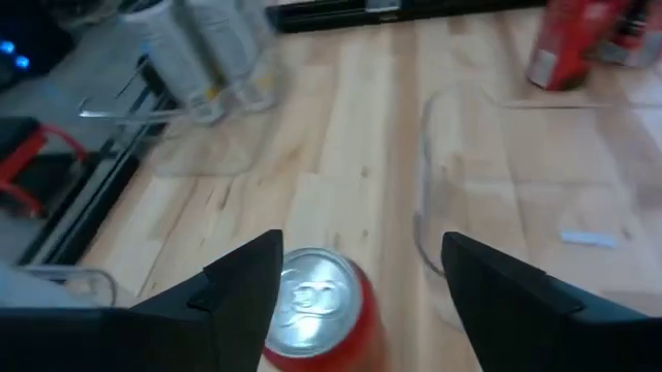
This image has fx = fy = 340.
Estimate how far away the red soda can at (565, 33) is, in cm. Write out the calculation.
Real span ≈ 5.6 cm
Edges: (543, 21), (594, 49)
Span in the image = √((594 - 543)² + (49 - 21)²) = 58 px
Depth = focal length × real span / span in the image = 340 × 5.6 / 58 = 32.8 cm
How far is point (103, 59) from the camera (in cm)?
261.6
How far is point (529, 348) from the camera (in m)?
0.067
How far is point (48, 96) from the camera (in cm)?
241.5
